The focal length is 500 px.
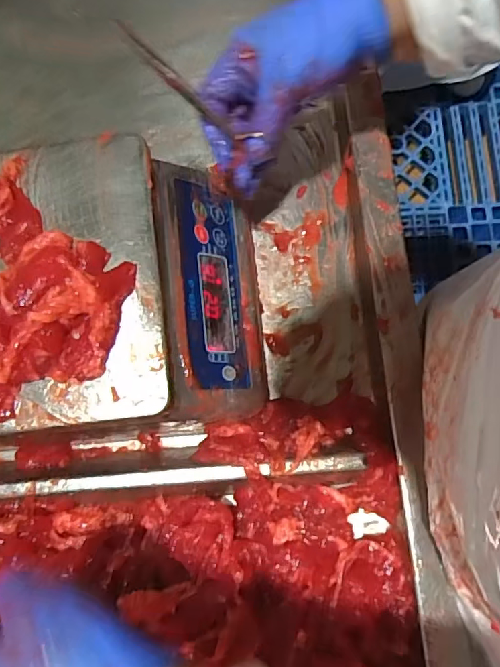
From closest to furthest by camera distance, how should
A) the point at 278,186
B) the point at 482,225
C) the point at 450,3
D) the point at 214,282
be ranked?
the point at 450,3 → the point at 214,282 → the point at 278,186 → the point at 482,225

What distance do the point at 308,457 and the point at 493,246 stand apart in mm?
948

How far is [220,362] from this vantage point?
0.42 metres

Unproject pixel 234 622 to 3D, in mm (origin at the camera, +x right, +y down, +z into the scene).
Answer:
(-12, 228, 384)

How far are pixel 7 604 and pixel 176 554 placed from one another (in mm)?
169

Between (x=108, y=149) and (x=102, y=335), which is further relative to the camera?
(x=108, y=149)

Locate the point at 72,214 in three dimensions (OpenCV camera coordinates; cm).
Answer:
(-13.9, -9.2, 39.0)

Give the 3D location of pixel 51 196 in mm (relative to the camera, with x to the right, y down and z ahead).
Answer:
(-156, -107, 393)

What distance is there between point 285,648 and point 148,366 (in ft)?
0.82

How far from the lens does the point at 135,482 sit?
1.325 feet

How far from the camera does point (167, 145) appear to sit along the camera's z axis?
0.55 meters

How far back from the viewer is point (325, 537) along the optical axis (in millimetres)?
434

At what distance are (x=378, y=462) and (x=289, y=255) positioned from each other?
21.5cm

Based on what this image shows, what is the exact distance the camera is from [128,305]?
37.1cm

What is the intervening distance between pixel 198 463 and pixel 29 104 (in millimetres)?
453

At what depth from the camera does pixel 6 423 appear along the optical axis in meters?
0.36

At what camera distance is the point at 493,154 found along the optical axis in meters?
1.25

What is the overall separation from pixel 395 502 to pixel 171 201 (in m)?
0.32

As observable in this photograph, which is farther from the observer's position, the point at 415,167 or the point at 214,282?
the point at 415,167

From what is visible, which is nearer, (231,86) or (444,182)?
(231,86)

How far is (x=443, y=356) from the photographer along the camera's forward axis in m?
0.41

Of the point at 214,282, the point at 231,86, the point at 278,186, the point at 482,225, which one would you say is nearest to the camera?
the point at 231,86

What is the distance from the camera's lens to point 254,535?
17.07 inches
